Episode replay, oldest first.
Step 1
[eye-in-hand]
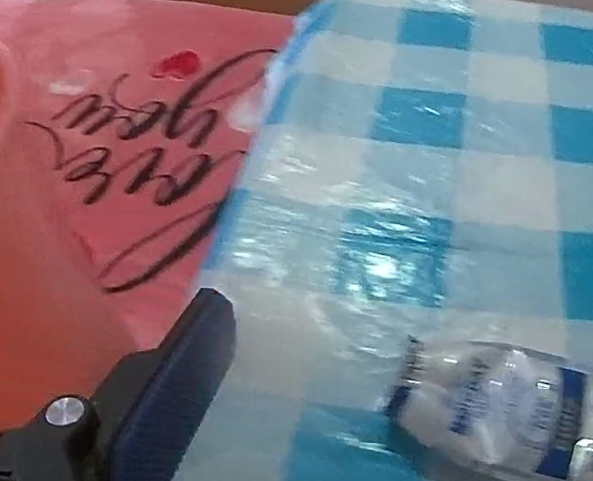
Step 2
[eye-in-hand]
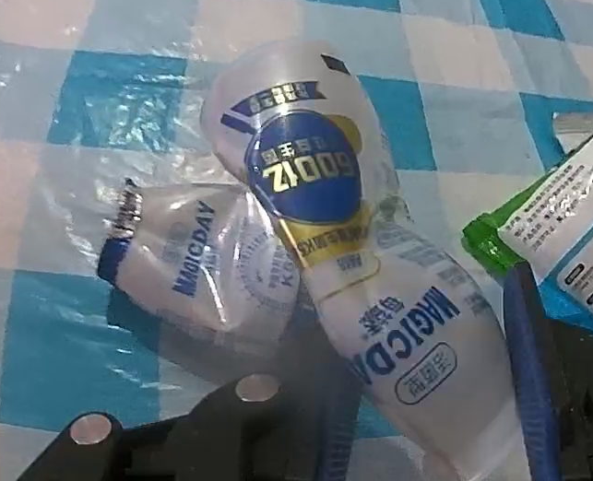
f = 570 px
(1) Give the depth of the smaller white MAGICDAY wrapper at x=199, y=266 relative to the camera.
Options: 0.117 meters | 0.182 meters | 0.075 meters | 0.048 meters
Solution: 0.182 meters
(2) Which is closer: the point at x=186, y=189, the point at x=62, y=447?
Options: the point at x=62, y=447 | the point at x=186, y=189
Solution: the point at x=62, y=447
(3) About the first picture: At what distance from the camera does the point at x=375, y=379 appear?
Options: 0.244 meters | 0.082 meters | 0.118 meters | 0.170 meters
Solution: 0.244 meters
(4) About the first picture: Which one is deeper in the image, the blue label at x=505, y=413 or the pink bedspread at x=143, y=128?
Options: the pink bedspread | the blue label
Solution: the pink bedspread
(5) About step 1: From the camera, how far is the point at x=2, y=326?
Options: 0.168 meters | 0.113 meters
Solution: 0.168 meters
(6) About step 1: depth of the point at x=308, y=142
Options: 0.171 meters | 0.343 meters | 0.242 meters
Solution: 0.343 meters
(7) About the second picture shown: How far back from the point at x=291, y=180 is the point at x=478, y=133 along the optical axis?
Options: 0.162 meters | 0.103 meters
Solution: 0.162 meters
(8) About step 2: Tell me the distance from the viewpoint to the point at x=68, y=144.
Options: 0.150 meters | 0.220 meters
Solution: 0.220 meters
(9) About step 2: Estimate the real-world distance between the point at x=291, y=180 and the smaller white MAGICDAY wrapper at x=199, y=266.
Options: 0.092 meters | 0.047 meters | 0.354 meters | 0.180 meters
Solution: 0.092 meters
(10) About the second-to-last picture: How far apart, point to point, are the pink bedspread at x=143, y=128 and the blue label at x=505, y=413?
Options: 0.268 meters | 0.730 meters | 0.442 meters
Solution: 0.442 meters
